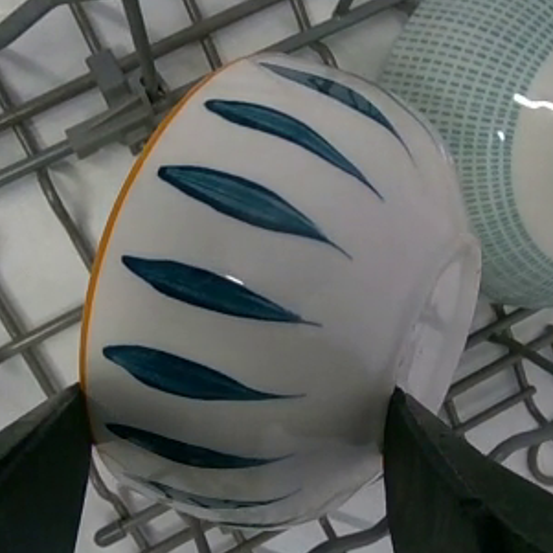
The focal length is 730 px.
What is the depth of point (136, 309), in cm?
12.8
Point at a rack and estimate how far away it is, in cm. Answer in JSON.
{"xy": [533, 386], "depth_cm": 26.2}
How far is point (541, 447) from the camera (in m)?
0.27
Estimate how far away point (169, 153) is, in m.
0.13
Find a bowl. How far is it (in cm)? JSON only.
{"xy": [285, 274], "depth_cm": 12.5}
